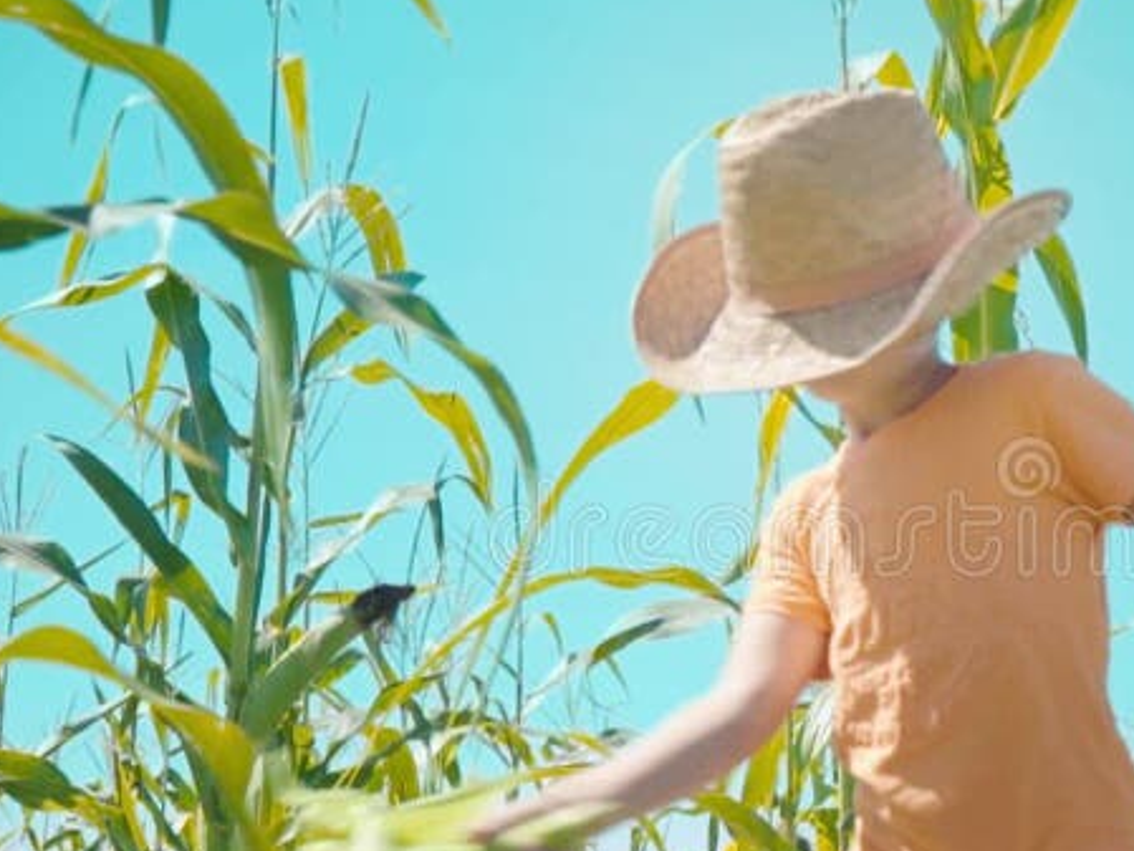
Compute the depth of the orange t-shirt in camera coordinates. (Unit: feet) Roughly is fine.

Looking through the camera, the orange t-shirt is about 5 ft away.

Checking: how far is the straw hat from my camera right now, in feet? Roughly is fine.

From where the picture was taken, the straw hat is about 5 ft away.

